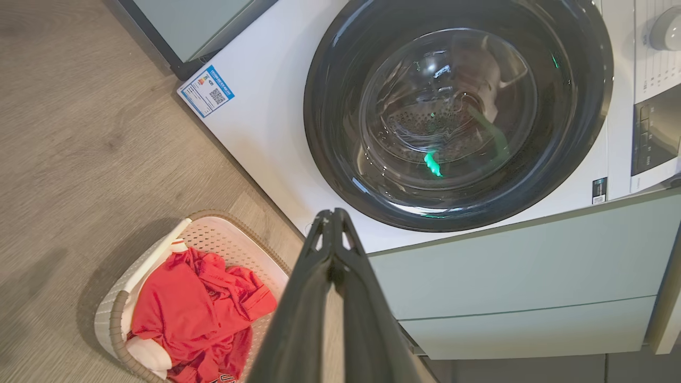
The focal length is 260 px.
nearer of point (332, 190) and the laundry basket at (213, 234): The laundry basket at (213, 234).
